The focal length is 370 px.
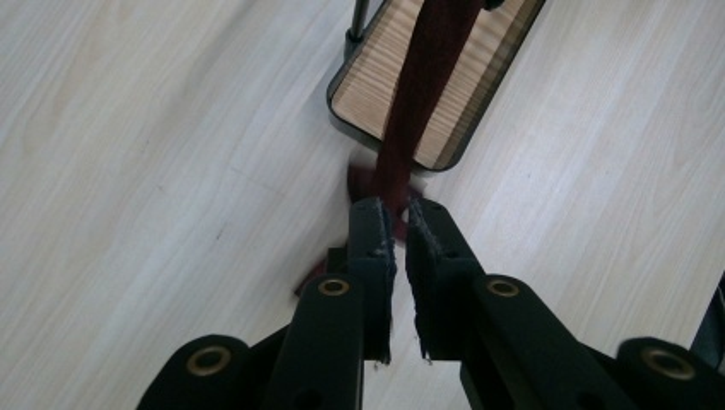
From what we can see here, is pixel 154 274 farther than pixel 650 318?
No

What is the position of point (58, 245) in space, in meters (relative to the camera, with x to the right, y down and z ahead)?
(-0.207, 0.027, 0.251)

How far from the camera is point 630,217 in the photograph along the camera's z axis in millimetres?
283

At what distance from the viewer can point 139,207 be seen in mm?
256

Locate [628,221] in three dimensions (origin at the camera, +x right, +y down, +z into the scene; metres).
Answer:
(0.203, 0.012, 0.282)

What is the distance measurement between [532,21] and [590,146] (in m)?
0.104

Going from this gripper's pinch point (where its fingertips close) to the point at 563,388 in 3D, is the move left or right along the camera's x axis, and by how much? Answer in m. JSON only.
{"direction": "right", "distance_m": 0.017}

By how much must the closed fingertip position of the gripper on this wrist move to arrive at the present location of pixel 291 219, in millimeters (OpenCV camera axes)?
(-60, 3, 150)

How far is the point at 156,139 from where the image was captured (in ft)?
0.855

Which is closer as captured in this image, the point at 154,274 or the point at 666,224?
the point at 154,274

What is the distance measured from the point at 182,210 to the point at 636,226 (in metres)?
0.337

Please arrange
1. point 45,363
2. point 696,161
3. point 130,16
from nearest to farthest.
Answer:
point 45,363 → point 130,16 → point 696,161

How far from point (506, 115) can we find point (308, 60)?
0.154 metres

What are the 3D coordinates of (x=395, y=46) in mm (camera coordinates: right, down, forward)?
(24, -115, 269)

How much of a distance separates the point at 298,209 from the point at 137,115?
5.19 inches

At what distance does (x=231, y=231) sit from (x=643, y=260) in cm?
30.8

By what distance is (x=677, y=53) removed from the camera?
0.296m

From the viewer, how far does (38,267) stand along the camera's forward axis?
249mm

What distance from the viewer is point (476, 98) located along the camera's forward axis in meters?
0.272

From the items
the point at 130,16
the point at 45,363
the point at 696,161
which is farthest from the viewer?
the point at 696,161

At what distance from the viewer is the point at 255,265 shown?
259mm

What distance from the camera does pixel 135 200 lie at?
0.841 feet

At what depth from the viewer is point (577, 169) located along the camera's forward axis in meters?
0.282

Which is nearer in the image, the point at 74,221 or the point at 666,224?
the point at 74,221

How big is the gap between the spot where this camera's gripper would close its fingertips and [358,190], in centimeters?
15.6

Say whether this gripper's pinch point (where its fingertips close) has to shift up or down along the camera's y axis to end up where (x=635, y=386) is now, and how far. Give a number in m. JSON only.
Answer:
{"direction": "down", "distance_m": 0.019}

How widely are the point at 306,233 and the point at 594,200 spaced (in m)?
0.218
